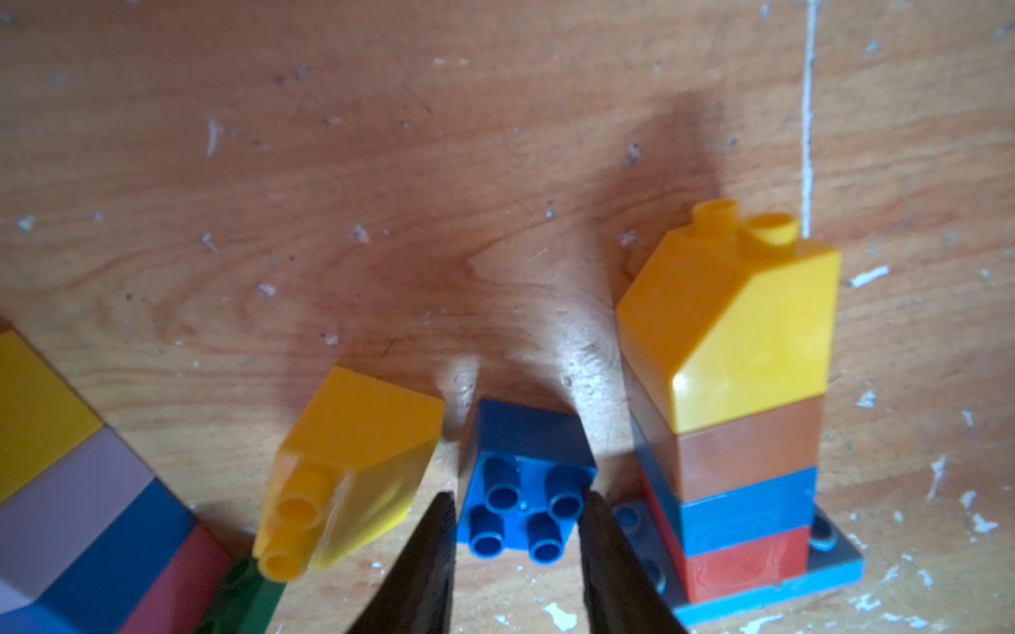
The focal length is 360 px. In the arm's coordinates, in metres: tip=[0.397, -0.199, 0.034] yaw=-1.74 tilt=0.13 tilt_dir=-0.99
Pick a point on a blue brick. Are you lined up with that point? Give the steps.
Blue brick: at (527, 439)
Where the gripper would land: (512, 507)
Gap right in the picture ≈ 0.004 m
Gap up in the picture ≈ 0.018 m
Picture right, in the arm's axes = (cos(yaw), sin(yaw)) = (cos(-1.74), sin(-1.74)) = (-0.168, -0.986)
Picture up, in the arm's axes = (-sin(yaw), cos(yaw)) = (0.986, -0.168)
Move = gap right · picture right + gap up · picture up = 0.004 · (-0.168, -0.986) + 0.018 · (0.986, -0.168) = (0.017, -0.007) m
Target = tip + move = (0.397, -0.199) + (0.017, -0.007) = (0.414, -0.206) m
Distance to move = √(0.017² + (-0.007)²) = 0.018 m
Lined up (within 0.02 m)? 0.018 < 0.02, so yes
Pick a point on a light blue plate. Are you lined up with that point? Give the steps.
Light blue plate: at (767, 592)
Where the gripper would land: (512, 507)
Gap right in the picture ≈ 0.068 m
Gap up in the picture ≈ -0.022 m
Picture right, in the arm's axes = (cos(yaw), sin(yaw)) = (cos(-1.74), sin(-1.74)) = (-0.168, -0.986)
Picture up, in the arm's axes = (-sin(yaw), cos(yaw)) = (0.986, -0.168)
Move = gap right · picture right + gap up · picture up = 0.068 · (-0.168, -0.986) + (-0.022) · (0.986, -0.168) = (-0.033, -0.063) m
Target = tip + move = (0.397, -0.199) + (-0.033, -0.063) = (0.364, -0.262) m
Distance to move = √((-0.033)² + (-0.063)²) = 0.071 m
Lined up (within 0.02 m)? 0.071 ≥ 0.02, so no
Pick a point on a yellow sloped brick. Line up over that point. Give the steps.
Yellow sloped brick: at (358, 439)
Where the gripper would land: (512, 507)
Gap right in the picture ≈ -0.035 m
Gap up in the picture ≈ 0.027 m
Picture right, in the arm's axes = (cos(yaw), sin(yaw)) = (cos(-1.74), sin(-1.74)) = (-0.168, -0.986)
Picture up, in the arm's axes = (-sin(yaw), cos(yaw)) = (0.986, -0.168)
Move = gap right · picture right + gap up · picture up = -0.035 · (-0.168, -0.986) + 0.027 · (0.986, -0.168) = (0.033, 0.030) m
Target = tip + move = (0.397, -0.199) + (0.033, 0.030) = (0.430, -0.169) m
Distance to move = √(0.033² + 0.030²) = 0.045 m
Lined up already (within 0.02 m)? 0.045 ≥ 0.02, so no
